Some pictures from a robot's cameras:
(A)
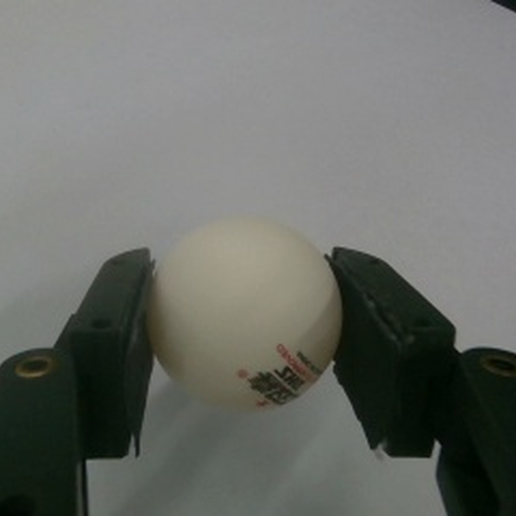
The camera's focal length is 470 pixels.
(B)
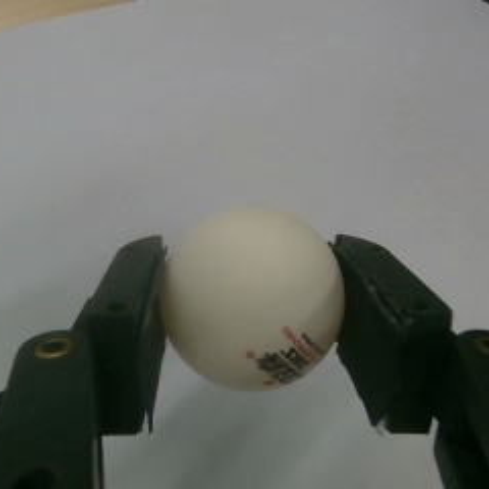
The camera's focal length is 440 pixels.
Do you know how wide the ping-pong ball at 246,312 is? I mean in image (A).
3.2 centimetres
